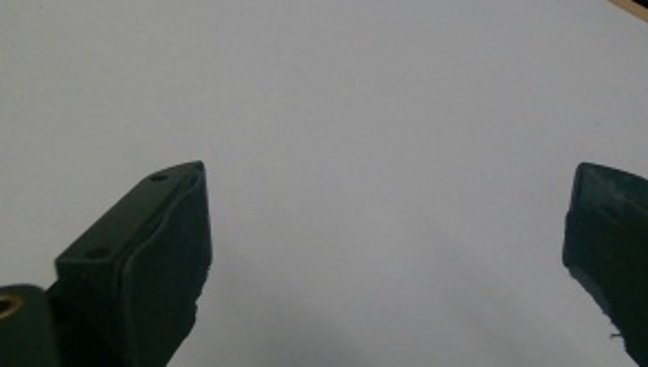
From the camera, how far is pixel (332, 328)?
Somewhere near 137 mm.
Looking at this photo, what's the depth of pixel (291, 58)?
219 mm or so.
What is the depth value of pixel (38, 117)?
168 mm from the camera.
